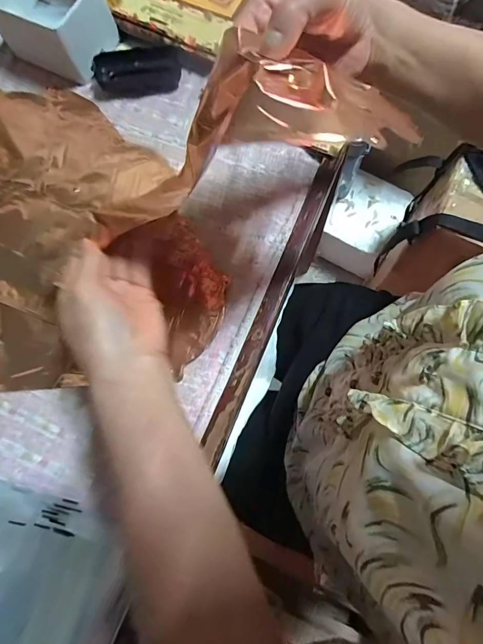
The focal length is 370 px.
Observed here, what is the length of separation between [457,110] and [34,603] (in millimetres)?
569

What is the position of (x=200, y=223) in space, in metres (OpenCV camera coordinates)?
(-0.045, -0.117, 0.425)

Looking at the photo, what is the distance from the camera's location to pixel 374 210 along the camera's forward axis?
0.991 m

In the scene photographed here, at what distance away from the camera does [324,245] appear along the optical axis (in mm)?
1037

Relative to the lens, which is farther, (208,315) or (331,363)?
(331,363)

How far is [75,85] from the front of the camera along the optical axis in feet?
1.572

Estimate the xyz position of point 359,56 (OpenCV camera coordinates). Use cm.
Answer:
(9.2, -20.6, 26.4)

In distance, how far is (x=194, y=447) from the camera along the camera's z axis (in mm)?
296

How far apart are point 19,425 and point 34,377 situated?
0.156 ft

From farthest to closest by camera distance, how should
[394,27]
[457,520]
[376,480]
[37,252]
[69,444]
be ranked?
[37,252] > [69,444] > [394,27] > [376,480] > [457,520]

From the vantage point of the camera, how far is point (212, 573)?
27.4 centimetres

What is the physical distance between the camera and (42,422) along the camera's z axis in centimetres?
39.7

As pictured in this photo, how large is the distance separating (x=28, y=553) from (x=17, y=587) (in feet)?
0.084

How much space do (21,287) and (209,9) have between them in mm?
418

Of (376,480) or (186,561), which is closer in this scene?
(376,480)

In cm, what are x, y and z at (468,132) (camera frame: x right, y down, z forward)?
(22.0, -18.4, 32.9)

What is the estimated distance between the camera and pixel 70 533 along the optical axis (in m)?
0.357

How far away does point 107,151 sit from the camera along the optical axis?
45.7 centimetres

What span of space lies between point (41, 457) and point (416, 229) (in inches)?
24.44

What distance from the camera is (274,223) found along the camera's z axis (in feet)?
1.370

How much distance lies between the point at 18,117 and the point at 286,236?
38.0 cm

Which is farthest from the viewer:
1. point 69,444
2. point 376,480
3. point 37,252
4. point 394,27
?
point 37,252

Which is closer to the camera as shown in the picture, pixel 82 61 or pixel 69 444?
pixel 69 444
